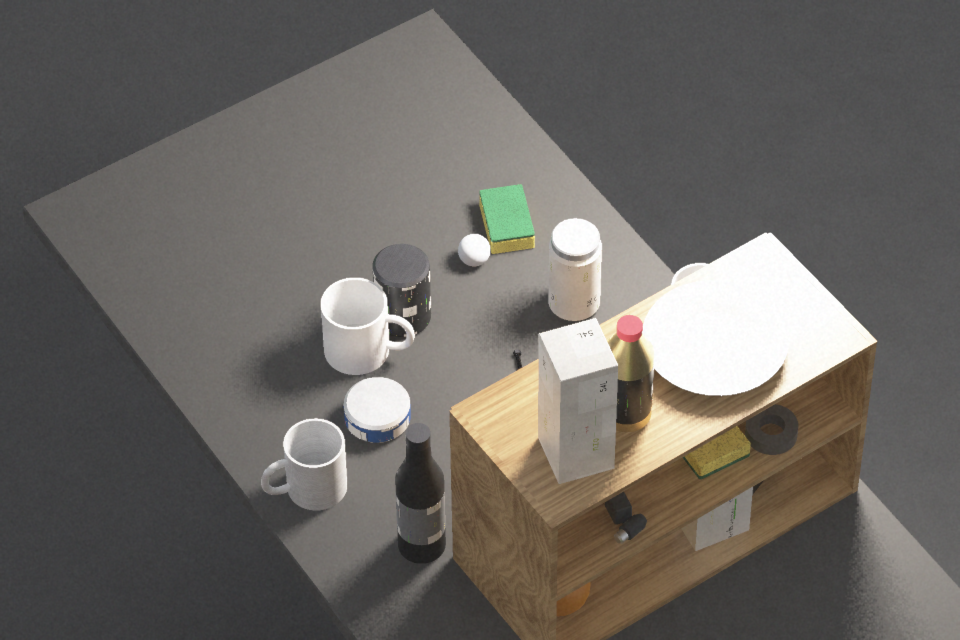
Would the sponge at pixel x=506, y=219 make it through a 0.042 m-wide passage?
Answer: No
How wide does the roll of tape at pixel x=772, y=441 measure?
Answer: About 0.07 m across.
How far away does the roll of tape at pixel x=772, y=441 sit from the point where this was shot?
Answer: Around 4.26 m.
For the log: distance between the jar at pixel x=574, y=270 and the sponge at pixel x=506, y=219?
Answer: About 0.19 m.
